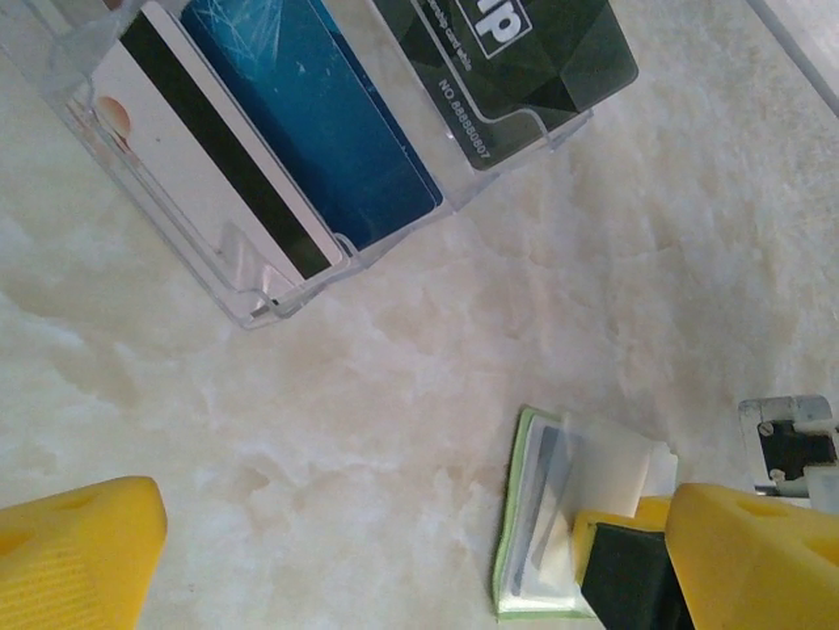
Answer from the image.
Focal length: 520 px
Moving leftward in the image from the white striped card at <211, 172>, is the gripper heading toward or away from the black card at <511, 67>?
away from
If you widened the canvas to add room next to the black card at <511, 67> on the side away from the blue card at <316, 118>, which edge would you extend, right or left?
right
Sliding the white striped card at <211, 172> straight sideways out of the frame, which way is the shorter trip, right or left?
left
A scan reads the image's pixels row by row starting from the bottom. Which does it reach first, the black card at <511, 67> or the white striped card at <211, 172>?
the white striped card
